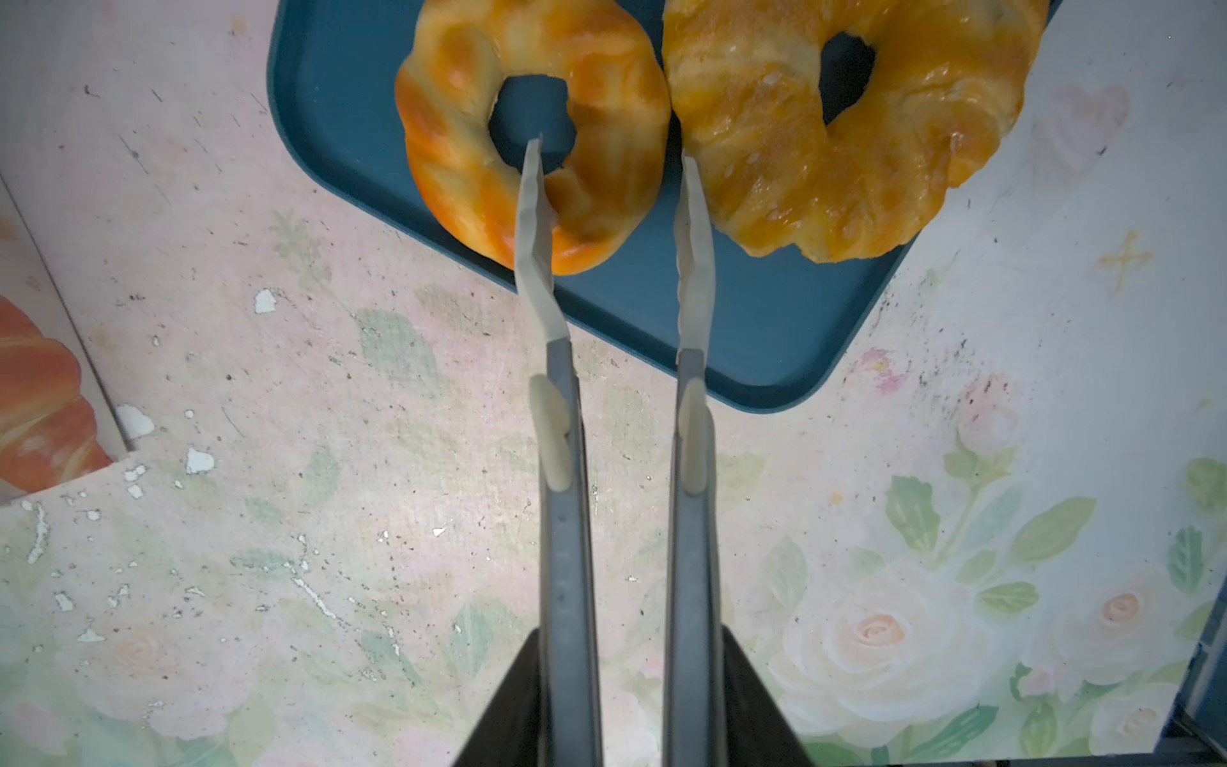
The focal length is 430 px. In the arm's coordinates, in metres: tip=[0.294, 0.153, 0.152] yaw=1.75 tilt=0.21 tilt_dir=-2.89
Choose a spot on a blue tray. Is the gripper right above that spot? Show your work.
Blue tray: at (794, 307)
Where the gripper would land: (623, 430)
Gap right in the image: about 0.084 m
Gap up in the image: about 0.060 m
Image right, in the arm's axes = (cos(yaw), sin(yaw)) = (cos(1.75), sin(1.75)) = (-0.178, 0.984)
Image up, in the arm's axes = (-sin(yaw), cos(yaw)) = (-0.984, -0.178)
Move = gap right * image right + gap up * image up = 0.084 * (-0.178, 0.984) + 0.060 * (-0.984, -0.178) = (-0.074, 0.072) m
Goal = tip + move = (0.294, 0.153) + (-0.074, 0.072) = (0.220, 0.225) m
Length of the move = sqrt((-0.074)^2 + 0.072^2) = 0.103 m
Lined up (within 0.02 m)? 0.103 >= 0.02, so no
